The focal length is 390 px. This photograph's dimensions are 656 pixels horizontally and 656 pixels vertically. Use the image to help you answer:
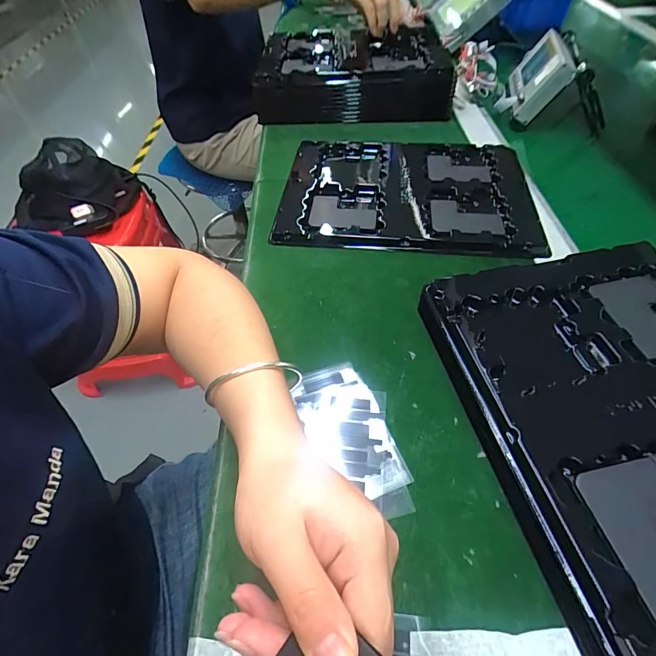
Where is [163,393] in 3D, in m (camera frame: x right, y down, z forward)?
(-0.478, 0.190, 1.143)

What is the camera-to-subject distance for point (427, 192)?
0.480 metres

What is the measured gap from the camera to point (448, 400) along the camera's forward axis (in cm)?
31.0

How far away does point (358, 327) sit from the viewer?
14.03 inches

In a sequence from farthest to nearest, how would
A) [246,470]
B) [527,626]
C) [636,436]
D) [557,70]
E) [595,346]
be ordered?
[557,70]
[595,346]
[636,436]
[527,626]
[246,470]

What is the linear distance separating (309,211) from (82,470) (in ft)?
1.118

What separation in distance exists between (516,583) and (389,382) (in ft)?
0.495

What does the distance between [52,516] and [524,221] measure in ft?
1.543

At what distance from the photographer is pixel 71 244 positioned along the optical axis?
25.6cm

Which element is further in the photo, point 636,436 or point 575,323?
point 575,323

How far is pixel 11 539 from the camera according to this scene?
0.671ft

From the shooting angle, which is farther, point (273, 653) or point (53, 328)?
point (53, 328)

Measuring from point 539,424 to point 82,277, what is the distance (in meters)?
0.306

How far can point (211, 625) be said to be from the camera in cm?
22.4

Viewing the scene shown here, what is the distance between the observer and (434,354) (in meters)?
0.340

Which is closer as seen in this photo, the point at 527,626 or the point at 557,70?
the point at 527,626

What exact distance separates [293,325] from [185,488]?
0.276 meters

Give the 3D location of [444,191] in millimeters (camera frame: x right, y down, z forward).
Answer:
(141, -165, 477)

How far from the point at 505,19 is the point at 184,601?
1.099 metres

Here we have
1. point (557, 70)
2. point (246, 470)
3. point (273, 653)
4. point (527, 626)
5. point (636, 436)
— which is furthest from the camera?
point (557, 70)

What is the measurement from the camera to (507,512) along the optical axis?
0.259 meters

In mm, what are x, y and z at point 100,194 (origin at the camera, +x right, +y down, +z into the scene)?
(-533, -312, 920)

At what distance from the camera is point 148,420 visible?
111.7 cm
